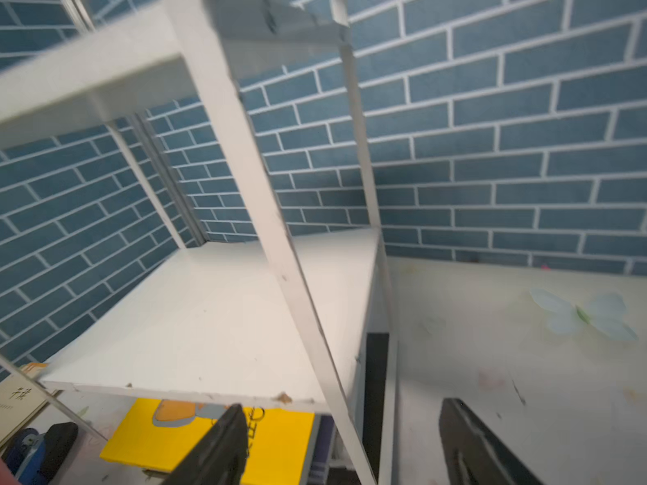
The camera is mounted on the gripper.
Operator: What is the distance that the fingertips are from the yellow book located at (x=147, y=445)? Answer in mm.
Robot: 264 mm
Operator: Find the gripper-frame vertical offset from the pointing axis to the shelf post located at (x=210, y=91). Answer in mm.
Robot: 92 mm up
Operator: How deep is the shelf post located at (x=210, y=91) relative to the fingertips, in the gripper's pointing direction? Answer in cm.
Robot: 3.1 cm
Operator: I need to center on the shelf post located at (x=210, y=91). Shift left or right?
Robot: Left
